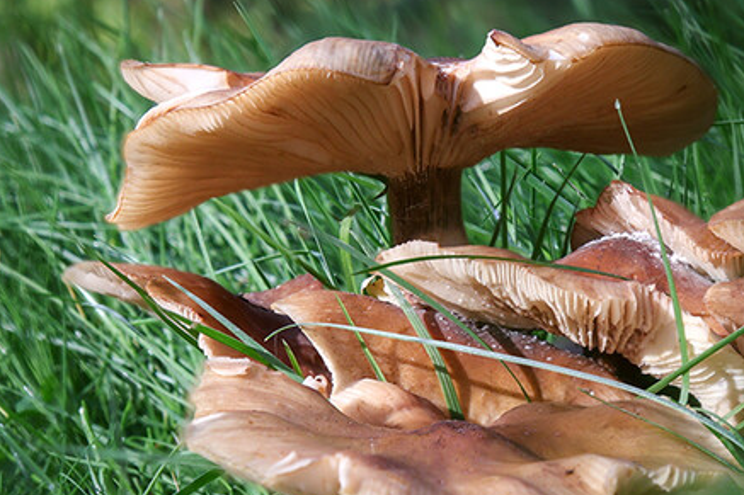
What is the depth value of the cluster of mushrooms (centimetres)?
26.5
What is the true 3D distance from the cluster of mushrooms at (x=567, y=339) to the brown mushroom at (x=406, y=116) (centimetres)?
4.6
